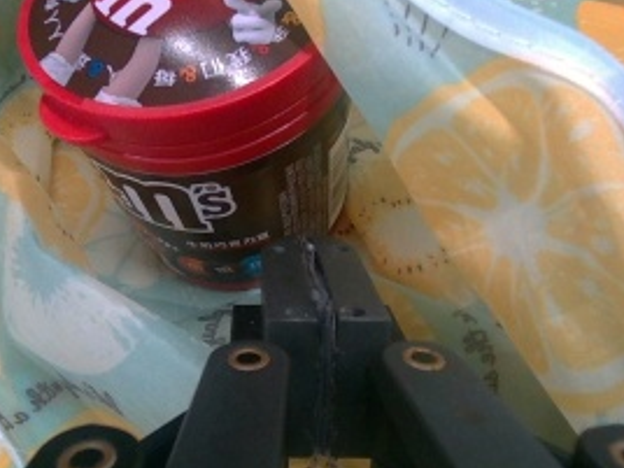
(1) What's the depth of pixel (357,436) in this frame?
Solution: 75mm
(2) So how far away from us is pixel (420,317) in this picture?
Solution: 120mm
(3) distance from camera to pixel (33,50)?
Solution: 87mm
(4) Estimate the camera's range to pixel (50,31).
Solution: 88mm
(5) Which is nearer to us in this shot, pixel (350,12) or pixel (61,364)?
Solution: pixel (350,12)
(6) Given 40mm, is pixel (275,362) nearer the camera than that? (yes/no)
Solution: no
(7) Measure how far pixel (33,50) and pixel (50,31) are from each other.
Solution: 5mm
